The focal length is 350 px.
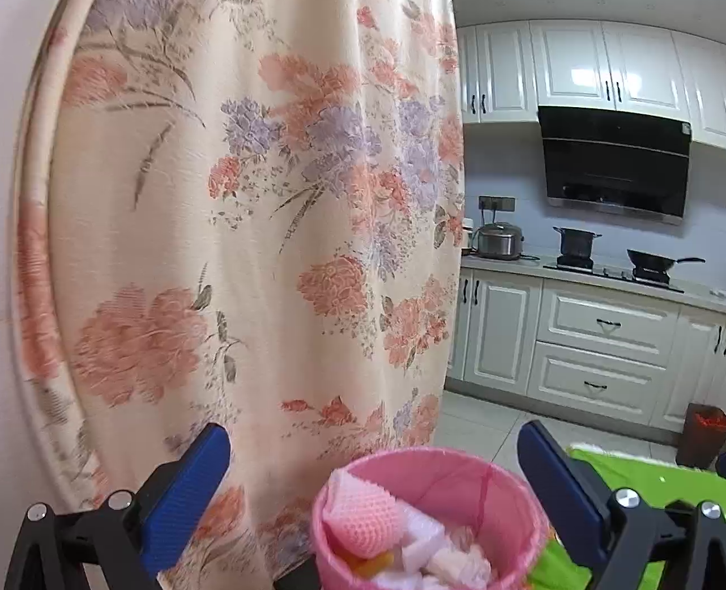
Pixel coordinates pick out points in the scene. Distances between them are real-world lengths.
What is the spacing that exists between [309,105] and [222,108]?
0.347 feet

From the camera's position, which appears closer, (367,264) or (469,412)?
(367,264)

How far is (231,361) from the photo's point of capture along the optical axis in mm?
321

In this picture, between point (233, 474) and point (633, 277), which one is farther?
point (633, 277)

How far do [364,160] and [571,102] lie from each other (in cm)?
181.5

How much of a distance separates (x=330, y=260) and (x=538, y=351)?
158.7 centimetres

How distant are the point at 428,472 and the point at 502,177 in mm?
2168

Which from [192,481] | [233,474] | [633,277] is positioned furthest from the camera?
[633,277]

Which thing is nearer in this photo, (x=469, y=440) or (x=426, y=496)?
(x=426, y=496)

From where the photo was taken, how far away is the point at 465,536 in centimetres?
36.3

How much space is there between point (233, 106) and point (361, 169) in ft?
0.527

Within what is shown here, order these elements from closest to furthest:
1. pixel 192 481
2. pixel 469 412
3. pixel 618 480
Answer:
pixel 192 481
pixel 618 480
pixel 469 412

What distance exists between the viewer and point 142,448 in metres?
0.223

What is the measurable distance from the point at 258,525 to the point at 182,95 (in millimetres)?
466

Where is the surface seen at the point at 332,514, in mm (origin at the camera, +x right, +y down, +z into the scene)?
(-31, 213, 293)

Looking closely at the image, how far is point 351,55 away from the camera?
349 mm

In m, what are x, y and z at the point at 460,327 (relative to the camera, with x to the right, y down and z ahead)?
(0.542, 0.174, 1.885)

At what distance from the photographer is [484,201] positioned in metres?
2.233

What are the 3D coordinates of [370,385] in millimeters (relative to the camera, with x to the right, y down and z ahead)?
(9, 114, 431)

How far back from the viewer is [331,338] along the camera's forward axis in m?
0.393

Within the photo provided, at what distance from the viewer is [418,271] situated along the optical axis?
0.565 metres

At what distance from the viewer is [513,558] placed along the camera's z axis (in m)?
0.269

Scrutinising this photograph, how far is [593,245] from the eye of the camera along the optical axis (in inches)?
70.58
